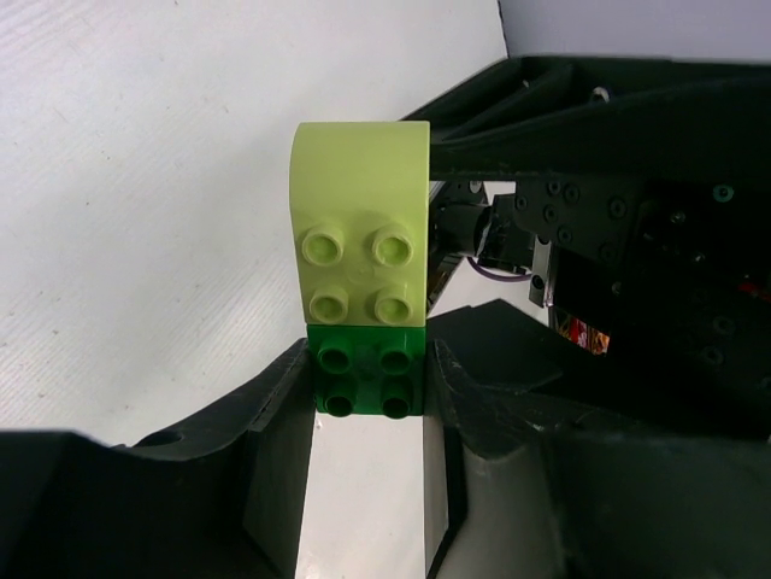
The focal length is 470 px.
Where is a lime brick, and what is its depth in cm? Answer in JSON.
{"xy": [357, 174], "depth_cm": 10.5}
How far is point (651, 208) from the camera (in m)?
0.137
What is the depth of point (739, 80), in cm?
9.2
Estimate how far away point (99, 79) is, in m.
0.267
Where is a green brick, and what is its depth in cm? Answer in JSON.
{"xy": [368, 368], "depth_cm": 12.9}
